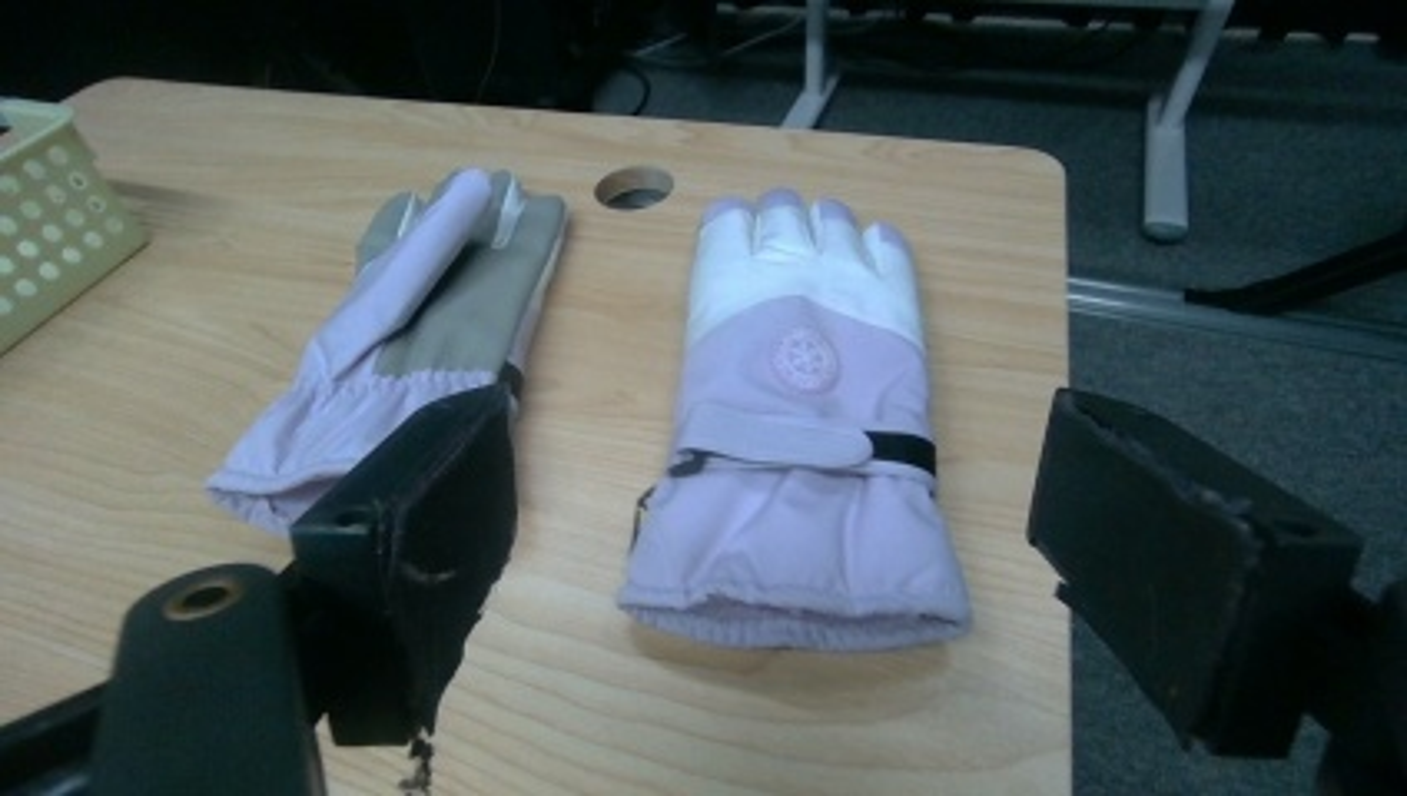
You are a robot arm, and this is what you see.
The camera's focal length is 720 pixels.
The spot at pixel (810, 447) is 3.8 centimeters above the table.
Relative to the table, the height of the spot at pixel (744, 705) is 0.0 centimeters.
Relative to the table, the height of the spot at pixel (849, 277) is 3.4 centimeters.
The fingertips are 15.8 centimeters off the table.
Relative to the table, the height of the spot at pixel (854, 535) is 3.2 centimeters.
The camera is 24.7 centimeters above the table.
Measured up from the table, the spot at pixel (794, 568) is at 3.5 centimeters.
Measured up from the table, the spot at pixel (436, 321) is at 2.9 centimeters.
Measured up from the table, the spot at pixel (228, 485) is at 3.1 centimeters.
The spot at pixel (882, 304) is 3.1 centimeters above the table.
